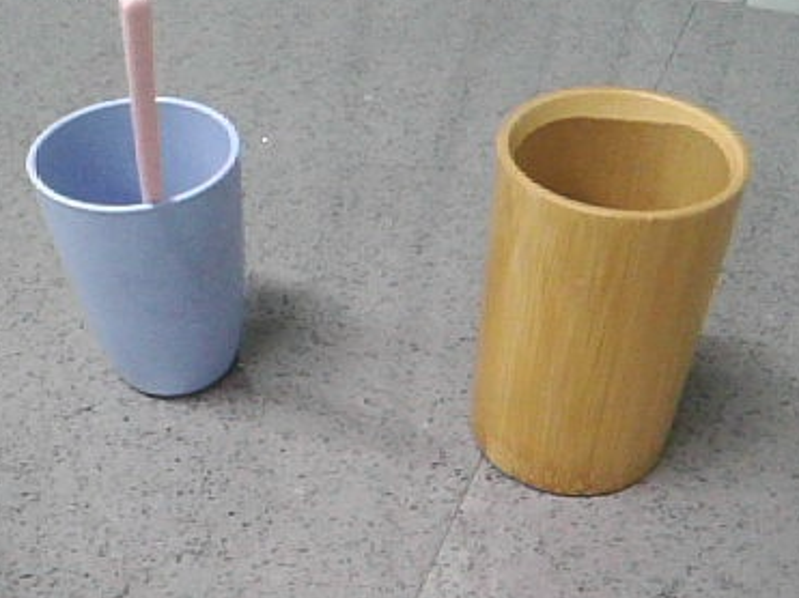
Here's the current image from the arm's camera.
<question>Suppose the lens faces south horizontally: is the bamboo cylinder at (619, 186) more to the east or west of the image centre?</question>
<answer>West</answer>
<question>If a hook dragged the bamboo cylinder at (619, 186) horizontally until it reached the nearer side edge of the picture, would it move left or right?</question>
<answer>Right</answer>
